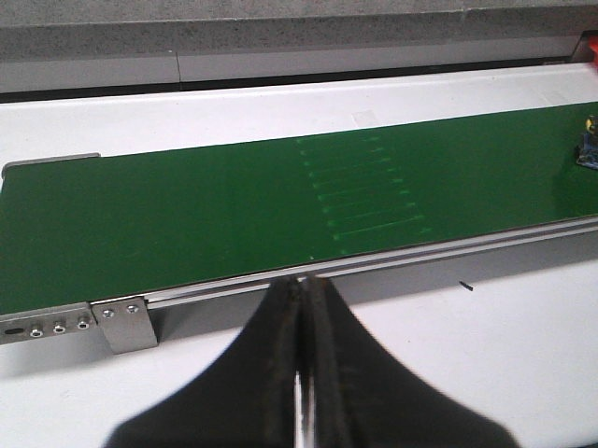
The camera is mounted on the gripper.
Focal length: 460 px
Which is nearer to the camera, would you say: the spot at pixel <491, 56> or the spot at pixel <478, 172>? Answer: The spot at pixel <478, 172>.
Identify whichever of the spot at pixel <168, 301> and the spot at pixel <298, 102> lies farther from the camera. Answer: The spot at pixel <298, 102>.
Hey, which is nearer the camera, the spot at pixel <173, 267> or the spot at pixel <287, 141>? Answer: The spot at pixel <173, 267>.
is the spot at pixel <192, 69> closer than 240 mm to the camera
Answer yes or no. Answer: No.
